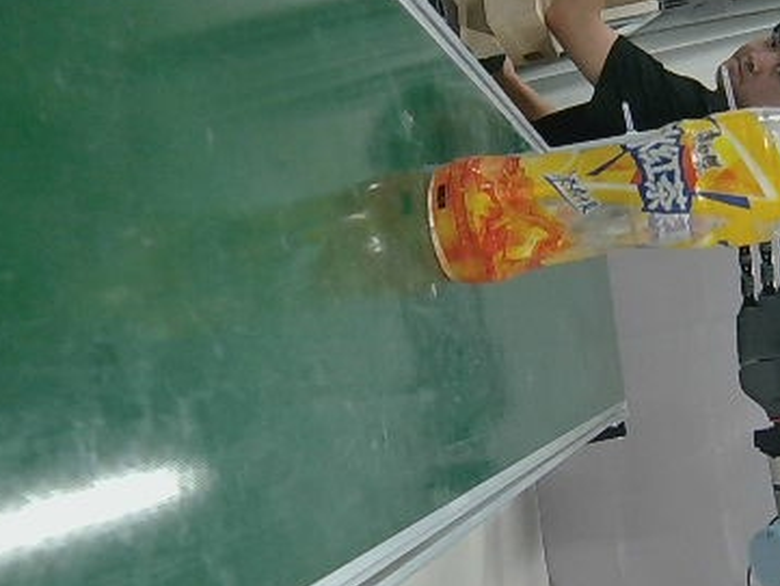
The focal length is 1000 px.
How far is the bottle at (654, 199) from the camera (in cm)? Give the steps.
Real span ≈ 5.8 cm
Endpoints: (645, 133), (661, 244)
Apparent span = √((661 − 645)² + (244 − 133)²) = 112 px
Distance = focal length × real span ÷ apparent span = 1000 × 5.8 ÷ 112 = 51.8 cm
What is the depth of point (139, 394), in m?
0.231
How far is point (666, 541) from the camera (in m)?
1.591
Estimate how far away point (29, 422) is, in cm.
19.3
